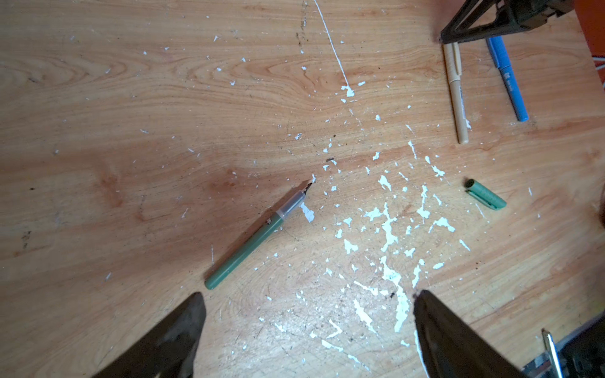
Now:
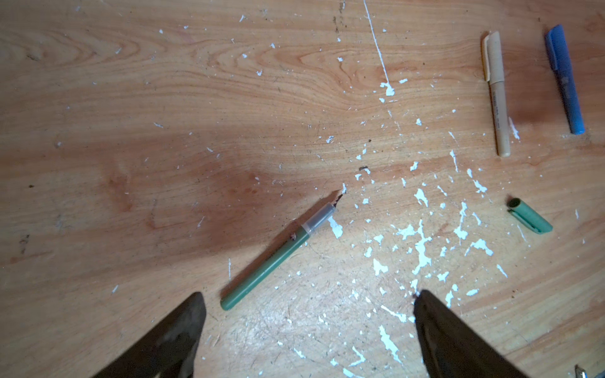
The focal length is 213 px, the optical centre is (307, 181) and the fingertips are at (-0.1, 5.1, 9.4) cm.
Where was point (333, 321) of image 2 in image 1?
[310, 297]
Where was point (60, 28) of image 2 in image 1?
[57, 54]
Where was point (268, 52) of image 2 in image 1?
[240, 65]
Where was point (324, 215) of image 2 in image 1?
[295, 202]
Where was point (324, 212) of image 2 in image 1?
[295, 199]
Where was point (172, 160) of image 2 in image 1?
[157, 161]
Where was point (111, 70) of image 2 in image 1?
[102, 87]
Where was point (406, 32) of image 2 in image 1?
[361, 42]
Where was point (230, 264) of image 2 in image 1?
[212, 249]
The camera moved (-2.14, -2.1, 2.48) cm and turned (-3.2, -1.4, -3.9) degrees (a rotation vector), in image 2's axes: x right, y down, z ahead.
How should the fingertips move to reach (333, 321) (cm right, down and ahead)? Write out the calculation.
In image 1: (310, 297)
Lens distortion: small
Corrected for the turn = (310, 297) rotated by (3.2, 1.4, 3.9) degrees = (308, 282)
Disparity in y = 282 − 321 = -39 px
Pixels from centre = 282 − 181 = 101 px
Depth = (focal length × move down − pixels from centre × move ahead) / disparity = (213 × (-2.1) − 101 × 2.48) / (-39) = (-447.3 − 250.48) / (-39) = -697.78 / (-39) = 17.9 cm
Right of the camera ≈ 2.2 cm
Down from the camera ≈ 11.0 cm
Offset = (right, down, depth) − fingertips = (2.2, 11.0, 17.9) − (-0.1, 5.1, 9.4) = (2.3, 5.9, 8.5) cm
Between the fingers? no
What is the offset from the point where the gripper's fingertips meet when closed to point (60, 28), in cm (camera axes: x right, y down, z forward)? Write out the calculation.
In image 1: (57, 54)
Lens distortion: small, but non-square pixels can throw off triangulation
Depth by eye ≈ 15.1 cm
Right of the camera ≈ -17.6 cm
Down from the camera ≈ -10.2 cm
Offset = (right, down, depth) − fingertips = (-17.6, -10.2, 15.1) − (-0.1, 5.1, 9.4) = (-17.5, -15.3, 5.7) cm
Between the fingers? no
